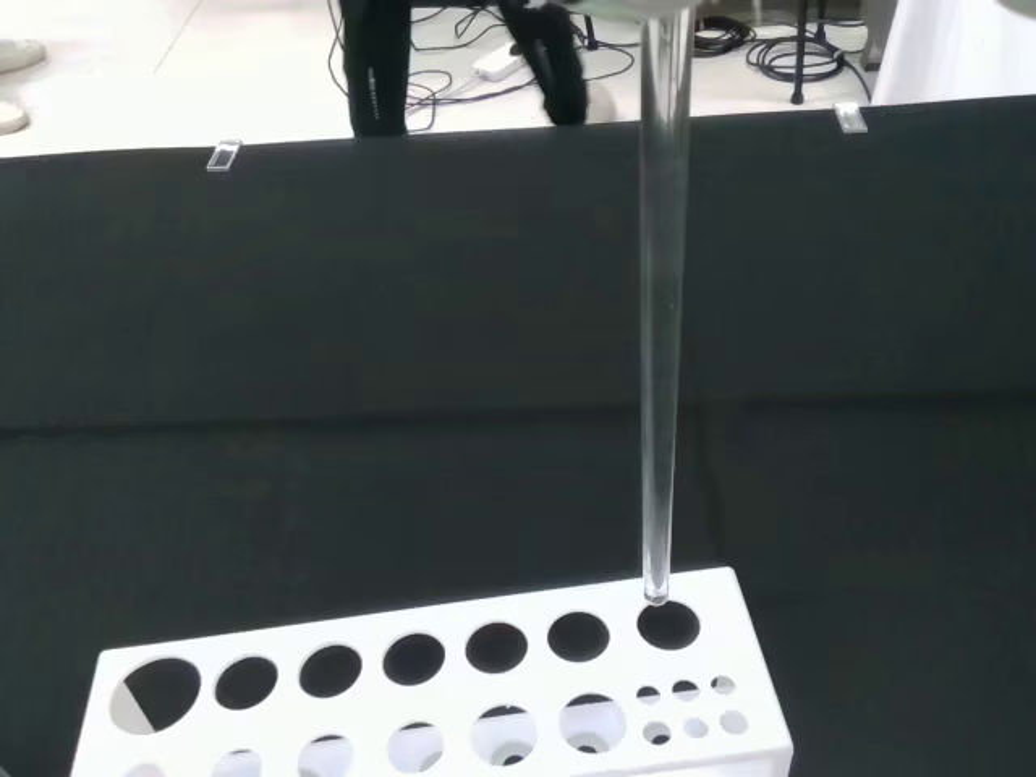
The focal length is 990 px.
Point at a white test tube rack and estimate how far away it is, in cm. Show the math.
Location: (420, 696)
Edge pixels: (96, 671), (768, 671)
Span in the image = 768 - 96 = 672 px
Actual span: about 23.5 cm
Depth = focal length * actual span / span in the image = 990 * 23.5 / 672 = 34.6 cm
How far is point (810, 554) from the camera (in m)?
0.476
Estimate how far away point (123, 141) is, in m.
2.604
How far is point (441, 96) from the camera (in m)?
2.691
